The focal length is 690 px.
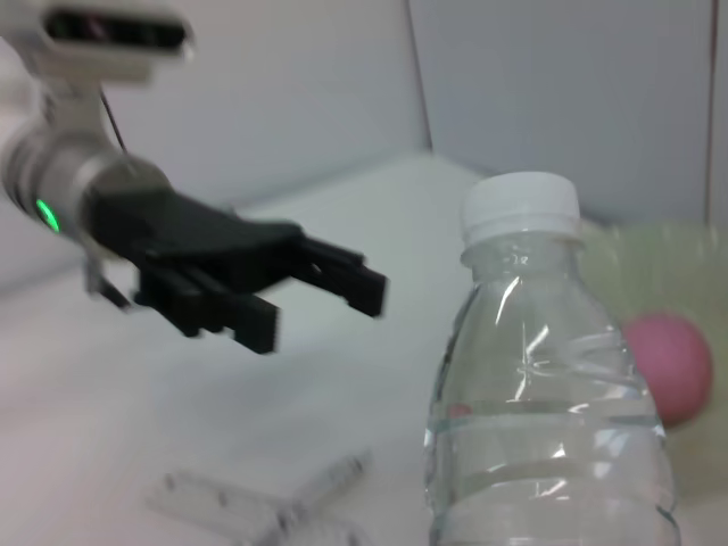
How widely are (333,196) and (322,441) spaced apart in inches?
16.26

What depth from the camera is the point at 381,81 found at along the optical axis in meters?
0.827

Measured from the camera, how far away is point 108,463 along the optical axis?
47.7 centimetres

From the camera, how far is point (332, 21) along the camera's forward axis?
0.777m

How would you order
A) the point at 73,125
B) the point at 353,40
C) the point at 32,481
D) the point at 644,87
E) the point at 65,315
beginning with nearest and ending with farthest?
the point at 73,125, the point at 32,481, the point at 644,87, the point at 65,315, the point at 353,40

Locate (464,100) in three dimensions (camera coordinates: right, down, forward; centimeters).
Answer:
(10.3, -19.3, 76.5)

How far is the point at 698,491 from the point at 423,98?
0.593m

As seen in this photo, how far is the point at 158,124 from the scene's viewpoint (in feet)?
2.489

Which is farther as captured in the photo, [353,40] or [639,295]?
[353,40]

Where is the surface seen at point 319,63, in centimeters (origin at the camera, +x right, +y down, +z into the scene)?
(-6.0, -24.2, 79.2)

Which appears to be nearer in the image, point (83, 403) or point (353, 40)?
point (83, 403)

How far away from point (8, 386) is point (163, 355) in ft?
0.437

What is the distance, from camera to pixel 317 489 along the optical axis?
40.9cm

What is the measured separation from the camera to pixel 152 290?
312 millimetres

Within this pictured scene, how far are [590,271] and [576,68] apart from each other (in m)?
0.201

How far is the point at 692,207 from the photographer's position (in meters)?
0.542

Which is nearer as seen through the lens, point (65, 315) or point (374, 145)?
point (65, 315)

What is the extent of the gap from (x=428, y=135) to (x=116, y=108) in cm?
36.7

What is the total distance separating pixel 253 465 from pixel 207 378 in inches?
4.61

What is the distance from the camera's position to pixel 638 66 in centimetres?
53.7

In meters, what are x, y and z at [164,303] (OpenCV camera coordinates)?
(-0.093, 0.013, 0.309)

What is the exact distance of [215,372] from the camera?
547 millimetres

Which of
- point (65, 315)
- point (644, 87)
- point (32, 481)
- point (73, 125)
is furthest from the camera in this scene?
point (65, 315)
